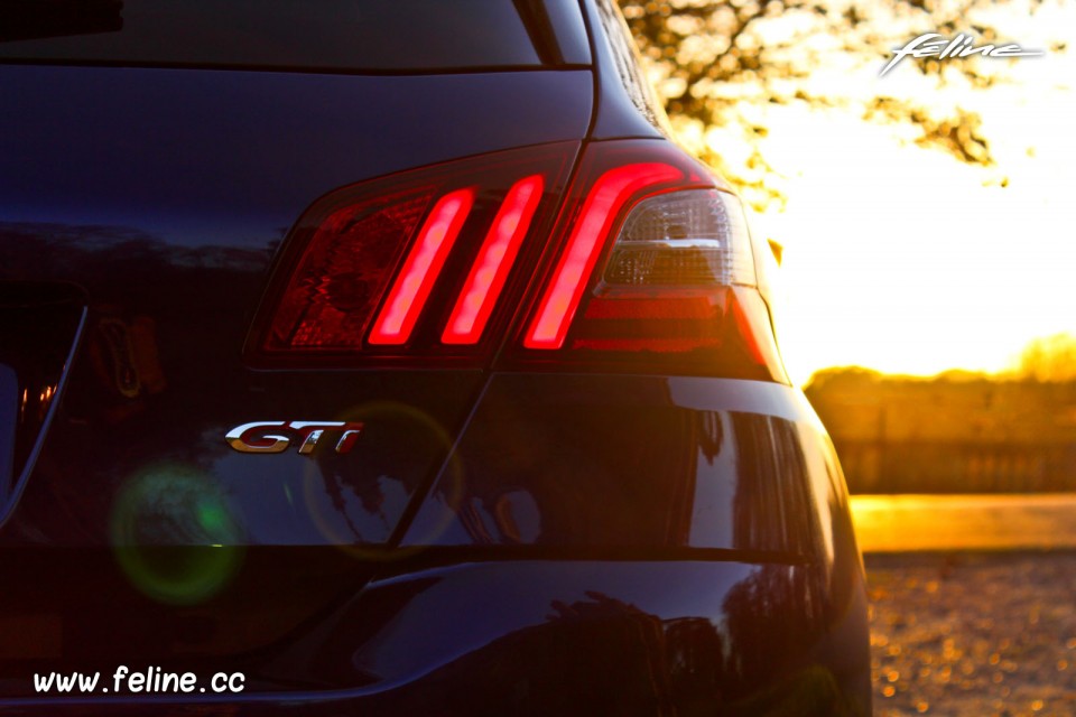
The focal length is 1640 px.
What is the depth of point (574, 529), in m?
1.50
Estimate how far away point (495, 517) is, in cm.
148.7
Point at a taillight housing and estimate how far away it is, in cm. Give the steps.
Pixel: (523, 270)
Edges: (272, 279), (752, 261)
Size in pixels = √((752 - 272)² + (279 - 261)²) = 480 px
Actual size ≈ 45.1 cm
Depth = focal length · actual size / size in pixels = 1640 · 45.1 / 480 = 154.1 cm
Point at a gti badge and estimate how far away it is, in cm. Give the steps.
Pixel: (289, 434)
Edges: (224, 438), (361, 429)
Size in pixels = √((361 - 224)² + (438 - 429)²) = 137 px
Actual size ≈ 12.3 cm
Depth = focal length · actual size / size in pixels = 1640 · 12.3 / 137 = 147.2 cm
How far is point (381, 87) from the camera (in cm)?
160.4
